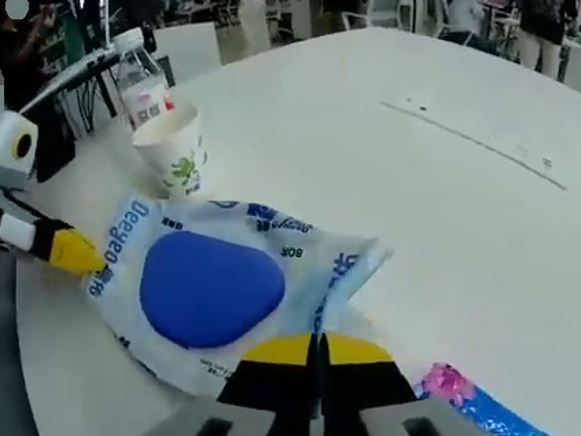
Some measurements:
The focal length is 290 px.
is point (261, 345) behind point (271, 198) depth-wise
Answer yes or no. No
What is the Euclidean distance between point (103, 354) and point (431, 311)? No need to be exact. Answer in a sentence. The distance of point (103, 354) from point (431, 311) is about 0.25 metres.
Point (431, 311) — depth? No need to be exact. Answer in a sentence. Measured from the camera, point (431, 311) is 0.18 metres away.
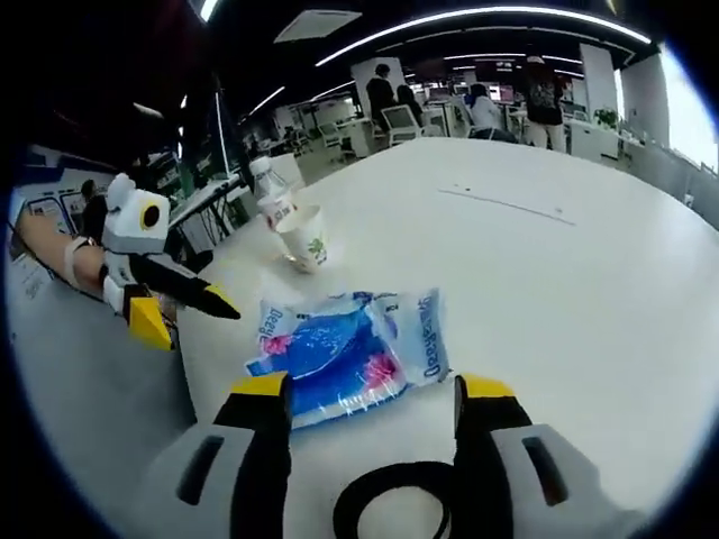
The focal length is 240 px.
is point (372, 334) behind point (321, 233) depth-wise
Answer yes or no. No
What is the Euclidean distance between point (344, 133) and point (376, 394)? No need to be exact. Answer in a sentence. The distance of point (344, 133) from point (376, 394) is about 4.57 metres.
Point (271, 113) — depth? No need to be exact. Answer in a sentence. Measured from the camera, point (271, 113) is 4.15 metres away.
